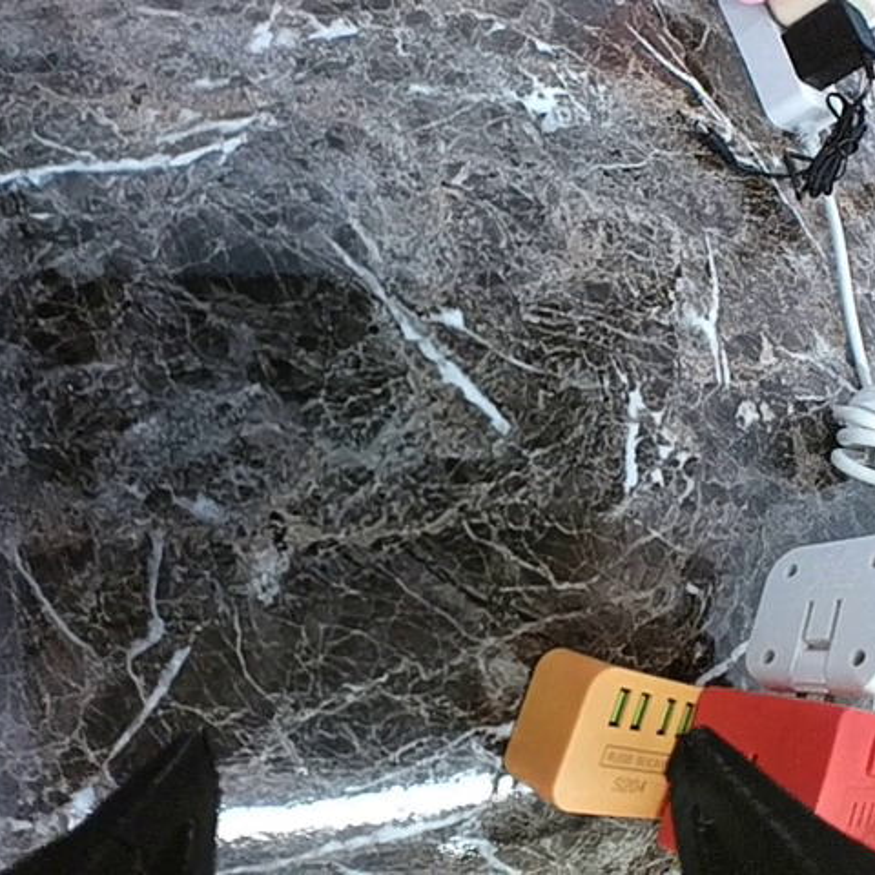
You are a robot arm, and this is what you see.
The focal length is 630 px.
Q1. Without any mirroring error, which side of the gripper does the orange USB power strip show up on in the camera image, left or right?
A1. right

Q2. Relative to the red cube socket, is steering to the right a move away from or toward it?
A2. toward

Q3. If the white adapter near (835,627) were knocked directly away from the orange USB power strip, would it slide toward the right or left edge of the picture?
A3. right

